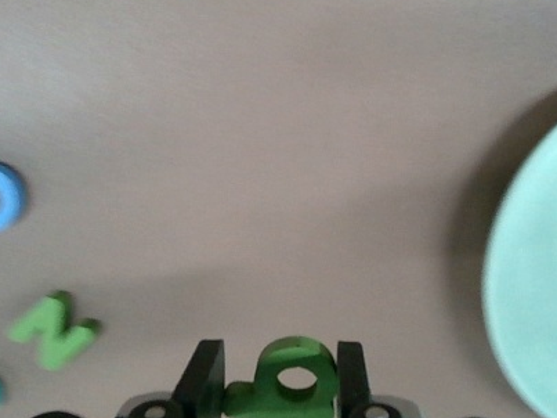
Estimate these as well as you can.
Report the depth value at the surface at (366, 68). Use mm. 244
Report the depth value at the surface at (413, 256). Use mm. 269
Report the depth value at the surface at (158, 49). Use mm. 242
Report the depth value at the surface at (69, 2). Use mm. 237
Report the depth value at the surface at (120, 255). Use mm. 270
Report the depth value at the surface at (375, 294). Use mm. 275
